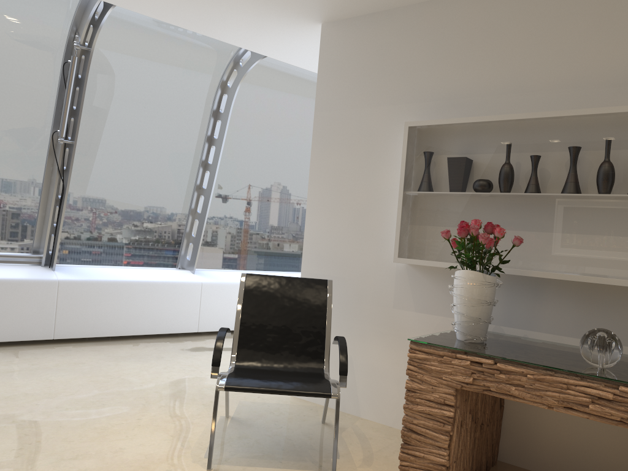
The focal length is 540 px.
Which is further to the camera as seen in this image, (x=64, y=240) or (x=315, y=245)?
(x=64, y=240)

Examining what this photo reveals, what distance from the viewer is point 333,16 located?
408 centimetres

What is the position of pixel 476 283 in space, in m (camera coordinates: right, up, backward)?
(0.84, -0.25, -2.80)

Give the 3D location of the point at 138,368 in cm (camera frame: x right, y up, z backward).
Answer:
(-150, -114, -465)

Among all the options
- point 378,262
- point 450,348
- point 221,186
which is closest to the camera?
point 450,348

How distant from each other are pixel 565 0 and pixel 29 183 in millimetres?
4824

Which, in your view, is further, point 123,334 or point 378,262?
point 123,334

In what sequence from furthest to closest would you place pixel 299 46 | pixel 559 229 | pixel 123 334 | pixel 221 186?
pixel 221 186, pixel 123 334, pixel 299 46, pixel 559 229

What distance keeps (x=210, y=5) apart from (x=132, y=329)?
11.1 ft

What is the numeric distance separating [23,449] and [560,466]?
2.90 meters

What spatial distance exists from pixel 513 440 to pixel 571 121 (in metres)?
1.85

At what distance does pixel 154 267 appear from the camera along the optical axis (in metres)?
6.40

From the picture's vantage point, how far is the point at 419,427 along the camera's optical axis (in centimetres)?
273

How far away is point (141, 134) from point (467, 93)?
365 centimetres

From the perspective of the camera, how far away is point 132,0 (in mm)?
4102

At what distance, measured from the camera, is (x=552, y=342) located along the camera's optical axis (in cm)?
306

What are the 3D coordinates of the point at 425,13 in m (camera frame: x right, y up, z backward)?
(0.76, 1.51, -3.69)

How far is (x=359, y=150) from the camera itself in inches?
156

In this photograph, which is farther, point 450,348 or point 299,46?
point 299,46

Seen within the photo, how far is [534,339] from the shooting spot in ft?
10.2

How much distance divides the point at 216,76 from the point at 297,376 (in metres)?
3.90

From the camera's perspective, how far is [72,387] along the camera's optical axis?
156 inches

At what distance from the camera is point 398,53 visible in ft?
12.5
